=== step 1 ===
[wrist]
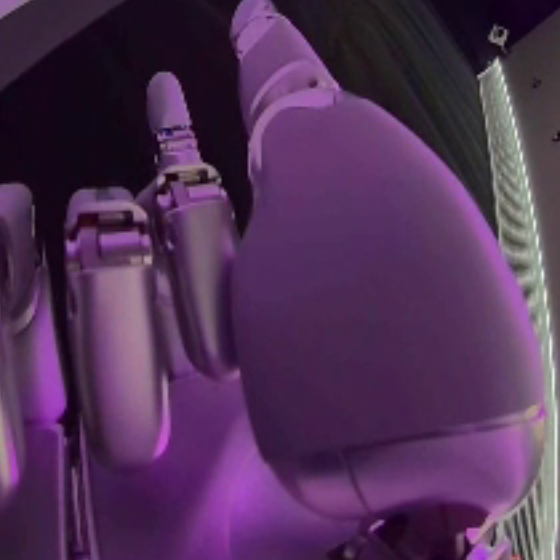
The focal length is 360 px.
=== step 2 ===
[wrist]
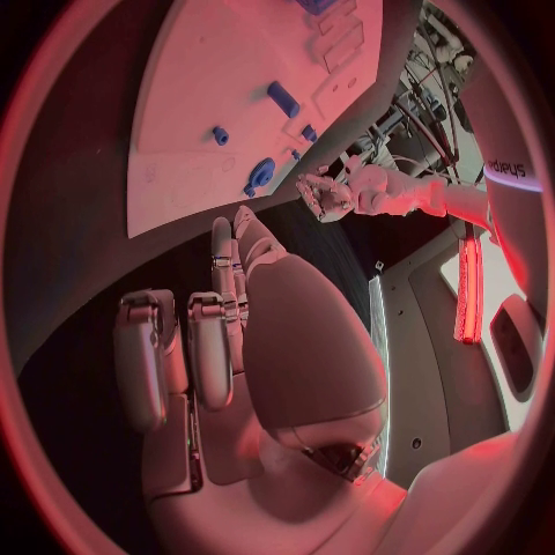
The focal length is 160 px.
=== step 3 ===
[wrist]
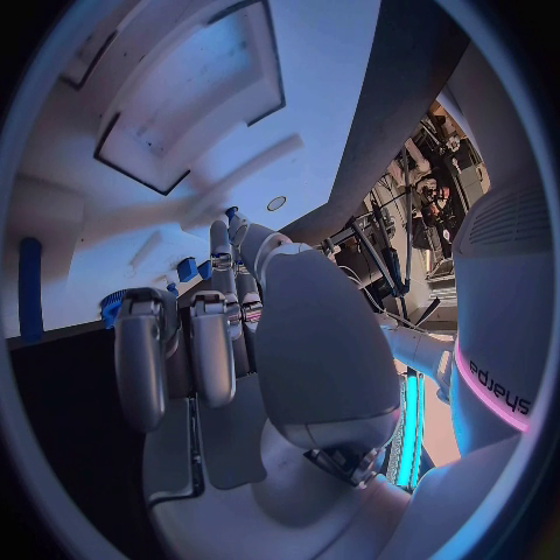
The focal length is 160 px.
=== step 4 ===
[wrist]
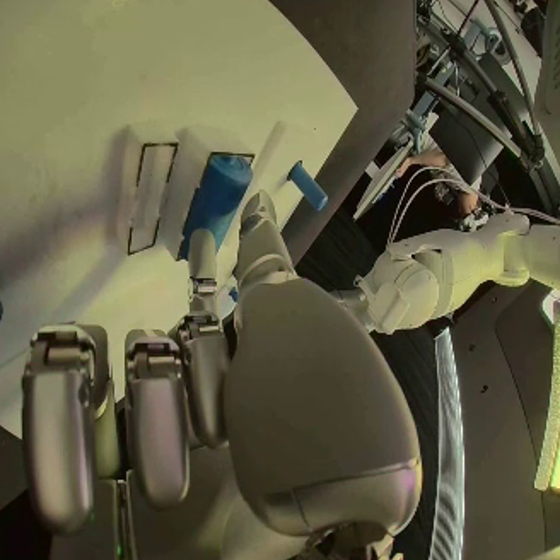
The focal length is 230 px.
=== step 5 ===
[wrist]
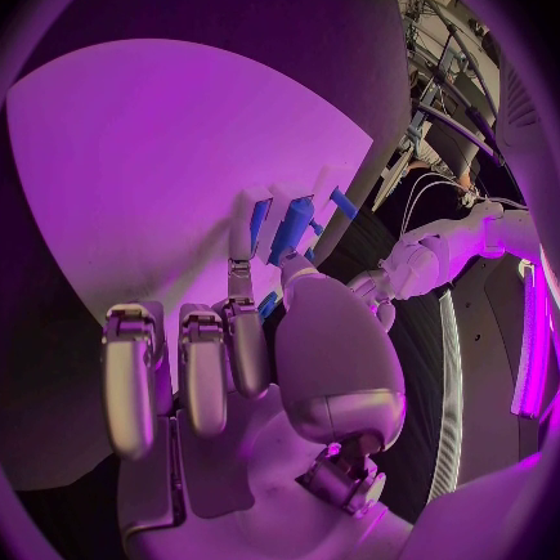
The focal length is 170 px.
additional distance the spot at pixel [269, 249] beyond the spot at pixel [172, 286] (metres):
0.05
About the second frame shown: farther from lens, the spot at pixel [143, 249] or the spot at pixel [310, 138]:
spot at pixel [310, 138]
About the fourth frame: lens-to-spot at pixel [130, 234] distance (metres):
0.10
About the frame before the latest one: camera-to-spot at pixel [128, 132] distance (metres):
0.08
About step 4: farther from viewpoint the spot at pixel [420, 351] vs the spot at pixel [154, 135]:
spot at pixel [420, 351]
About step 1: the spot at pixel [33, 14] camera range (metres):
0.21
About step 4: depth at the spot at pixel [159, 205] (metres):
0.11
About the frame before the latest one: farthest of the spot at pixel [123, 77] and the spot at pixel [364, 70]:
spot at pixel [364, 70]
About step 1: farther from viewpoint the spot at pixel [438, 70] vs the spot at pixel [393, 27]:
spot at pixel [438, 70]
